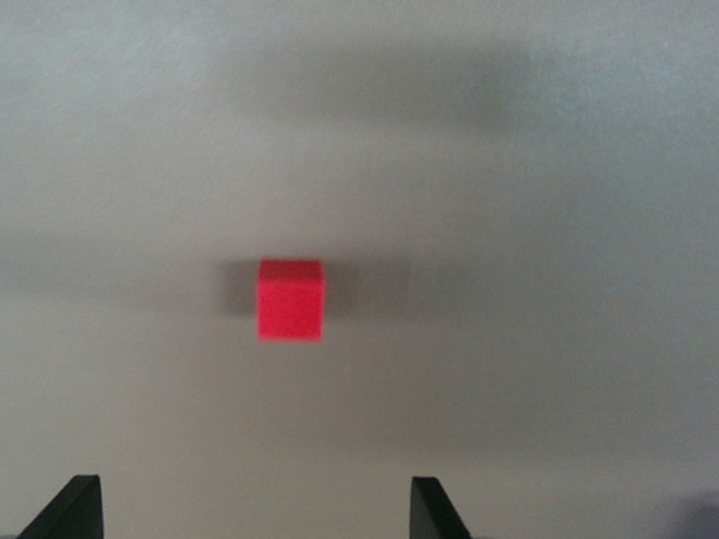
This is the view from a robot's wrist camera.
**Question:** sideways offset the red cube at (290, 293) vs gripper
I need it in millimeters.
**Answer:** 10 millimeters to the right

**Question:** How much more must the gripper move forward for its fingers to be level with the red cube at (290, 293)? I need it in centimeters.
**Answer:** 11.8 centimeters

